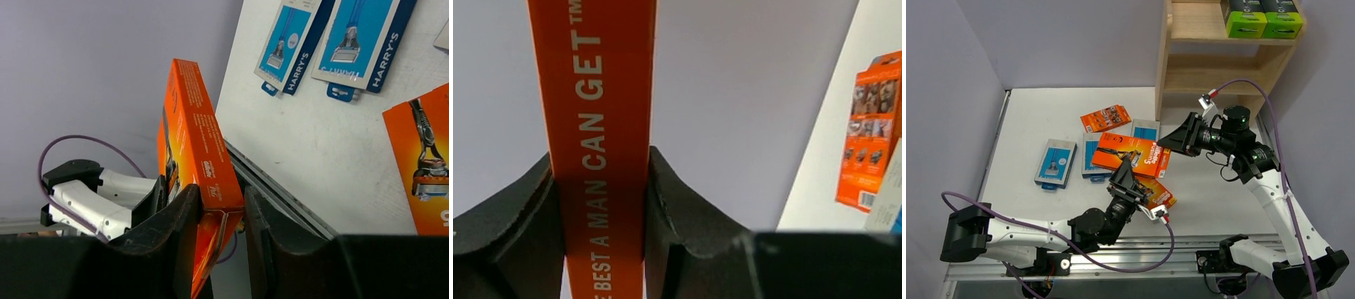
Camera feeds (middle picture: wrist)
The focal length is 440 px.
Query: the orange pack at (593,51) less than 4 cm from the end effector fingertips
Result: no
